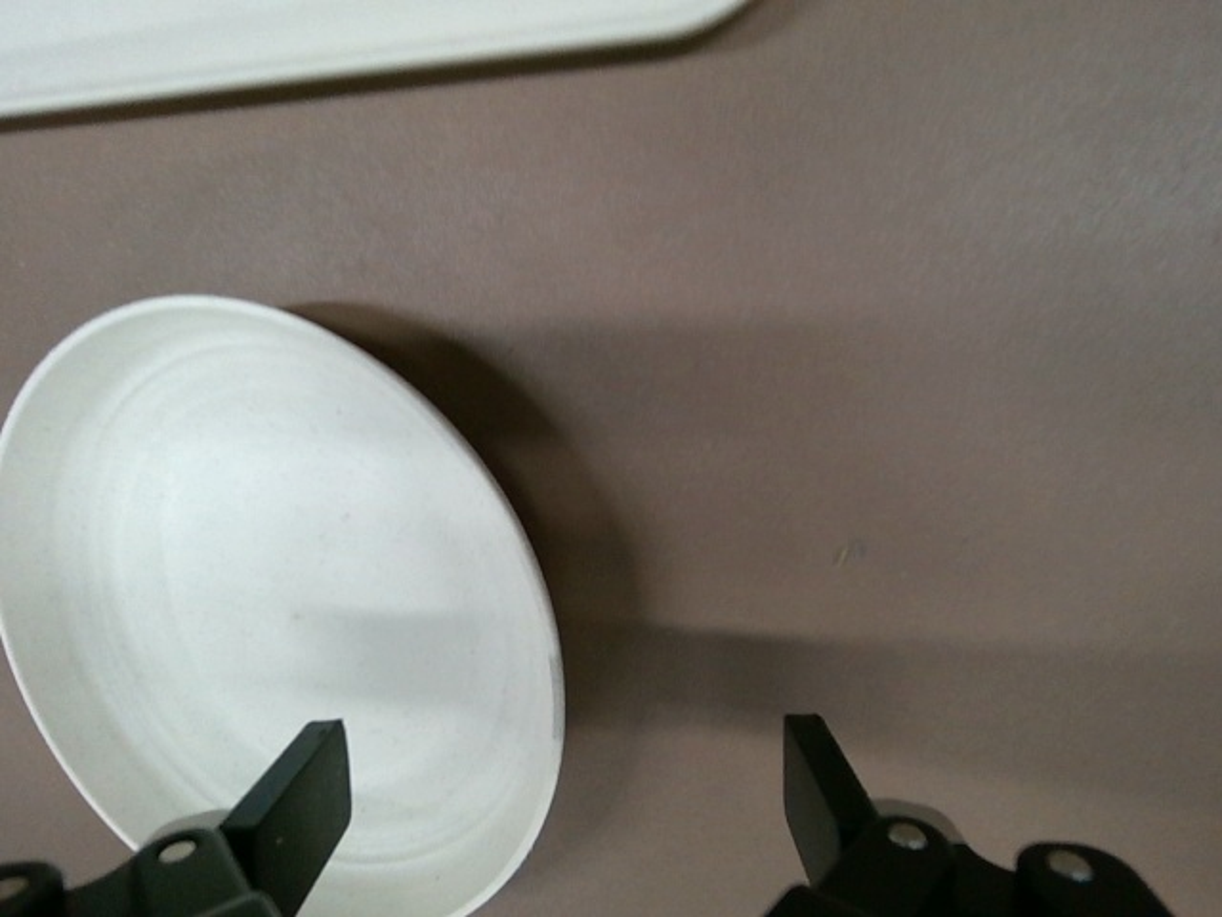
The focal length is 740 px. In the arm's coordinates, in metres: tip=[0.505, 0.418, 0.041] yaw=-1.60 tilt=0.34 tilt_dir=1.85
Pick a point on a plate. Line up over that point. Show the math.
Plate: pixel (256, 543)
Where the gripper would land: (623, 648)
Error right in the image ≈ -0.120 m
Error up in the image ≈ 0.020 m
Image right, in the arm's axes = (cos(yaw), sin(yaw)) = (cos(-1.60), sin(-1.60)) = (-0.029, -1.000)
Image up, in the arm's axes = (-sin(yaw), cos(yaw)) = (1.000, -0.029)
Move = error right × image right + error up × image up = -0.120 × (-0.029, -1.000) + 0.020 × (1.000, -0.029) = (0.023, 0.119) m
Target = tip + move = (0.505, 0.418) + (0.023, 0.119) = (0.528, 0.537) m
Length of the move = √(0.023² + 0.119²) = 0.121 m
Already lined up (within 0.02 m)? 0.121 ≥ 0.02, so no
